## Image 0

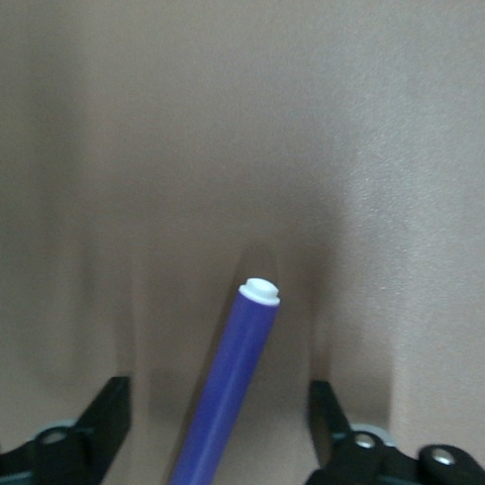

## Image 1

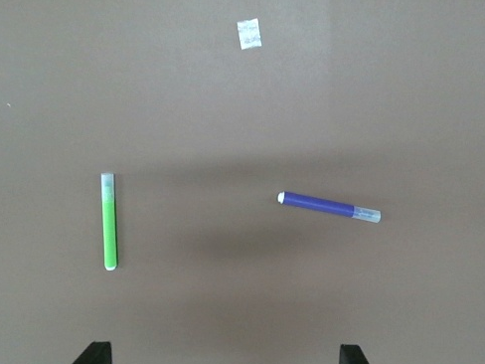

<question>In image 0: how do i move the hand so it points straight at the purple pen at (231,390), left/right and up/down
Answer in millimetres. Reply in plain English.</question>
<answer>The in-plane displacement between the gripper axis and the purple pen at (231,390) amounts to 6 mm to the right and 14 mm up.</answer>
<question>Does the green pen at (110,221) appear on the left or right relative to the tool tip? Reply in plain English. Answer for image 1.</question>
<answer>Horizontally, the green pen at (110,221) is offset from the gripper to the left.</answer>
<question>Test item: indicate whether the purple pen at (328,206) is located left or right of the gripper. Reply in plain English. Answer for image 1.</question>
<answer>Compared with the jaws, the purple pen at (328,206) is off to the right.</answer>
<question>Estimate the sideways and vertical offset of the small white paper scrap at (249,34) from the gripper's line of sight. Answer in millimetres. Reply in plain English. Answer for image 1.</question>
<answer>The lateral and vertical move bringing the gripper in line with the small white paper scrap at (249,34) is 7 mm to the right and 234 mm up.</answer>
